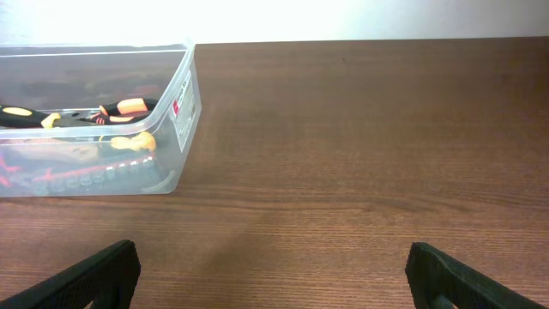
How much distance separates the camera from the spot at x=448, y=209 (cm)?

27.0 centimeters

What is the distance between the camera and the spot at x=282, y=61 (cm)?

51.6 centimeters

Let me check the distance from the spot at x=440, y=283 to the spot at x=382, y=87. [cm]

40.9 centimeters

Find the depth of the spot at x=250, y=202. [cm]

28.5 centimeters

